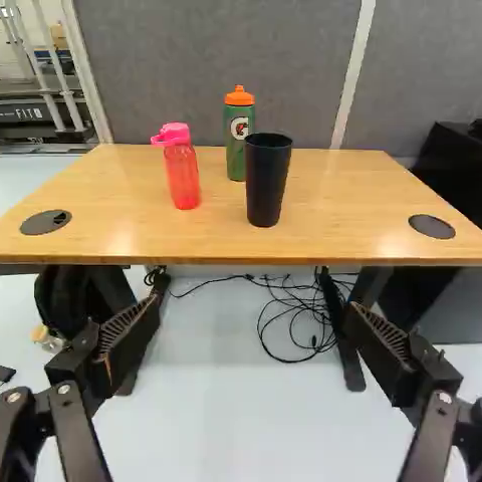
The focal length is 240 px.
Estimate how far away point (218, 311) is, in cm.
116.0
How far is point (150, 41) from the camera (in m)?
0.719
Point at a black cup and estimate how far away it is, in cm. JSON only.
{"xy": [268, 151], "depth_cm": 40.2}
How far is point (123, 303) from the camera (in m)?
0.829
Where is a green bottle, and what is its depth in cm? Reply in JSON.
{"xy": [239, 100], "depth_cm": 55.1}
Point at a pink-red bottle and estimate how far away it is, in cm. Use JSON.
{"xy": [173, 136], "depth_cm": 45.9}
